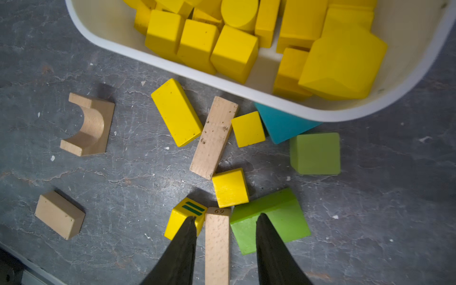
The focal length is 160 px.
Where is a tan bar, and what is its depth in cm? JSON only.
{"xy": [217, 242], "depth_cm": 16.1}
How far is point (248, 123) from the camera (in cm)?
13.8
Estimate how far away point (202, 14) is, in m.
0.143
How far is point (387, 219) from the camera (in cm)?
14.3
